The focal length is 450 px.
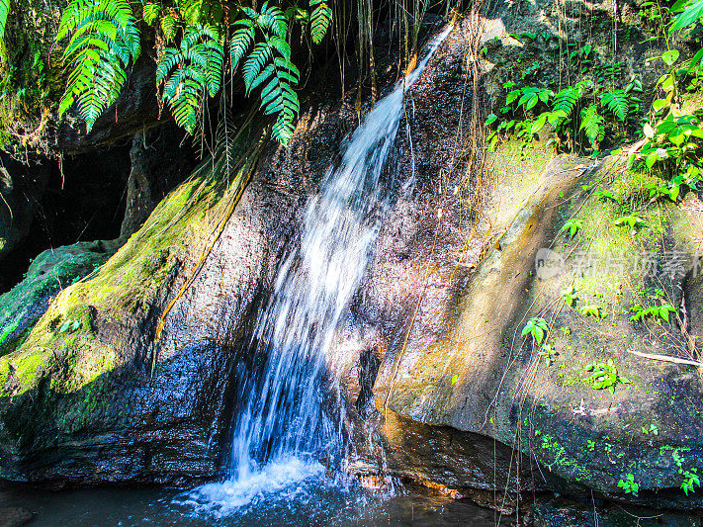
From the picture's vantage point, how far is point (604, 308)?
2.67 m

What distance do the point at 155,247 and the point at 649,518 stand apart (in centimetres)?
390

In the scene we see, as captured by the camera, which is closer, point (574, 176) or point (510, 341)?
point (510, 341)

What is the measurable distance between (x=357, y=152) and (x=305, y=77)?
1.02 meters

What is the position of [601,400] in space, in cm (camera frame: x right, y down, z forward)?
(134, 73, 239)

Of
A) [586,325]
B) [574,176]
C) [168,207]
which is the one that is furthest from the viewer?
[168,207]

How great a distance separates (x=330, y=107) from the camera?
170 inches

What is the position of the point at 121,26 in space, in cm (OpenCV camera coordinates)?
(-165, -170, 327)

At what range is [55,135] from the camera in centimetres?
408

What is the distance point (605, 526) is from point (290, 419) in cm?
211

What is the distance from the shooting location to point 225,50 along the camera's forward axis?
3.82m

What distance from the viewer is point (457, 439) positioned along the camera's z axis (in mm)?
2689

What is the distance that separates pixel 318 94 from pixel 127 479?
3.64 meters

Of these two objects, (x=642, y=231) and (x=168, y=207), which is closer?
(x=642, y=231)

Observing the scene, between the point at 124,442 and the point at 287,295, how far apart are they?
158cm

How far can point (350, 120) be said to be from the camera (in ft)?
13.9

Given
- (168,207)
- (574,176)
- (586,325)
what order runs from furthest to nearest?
1. (168,207)
2. (574,176)
3. (586,325)

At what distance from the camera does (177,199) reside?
4427mm

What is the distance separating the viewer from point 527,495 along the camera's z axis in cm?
267

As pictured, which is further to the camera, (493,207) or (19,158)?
(19,158)

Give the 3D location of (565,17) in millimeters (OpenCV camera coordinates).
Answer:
(1723, -1986, 3622)

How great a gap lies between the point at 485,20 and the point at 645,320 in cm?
280

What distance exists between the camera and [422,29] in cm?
452
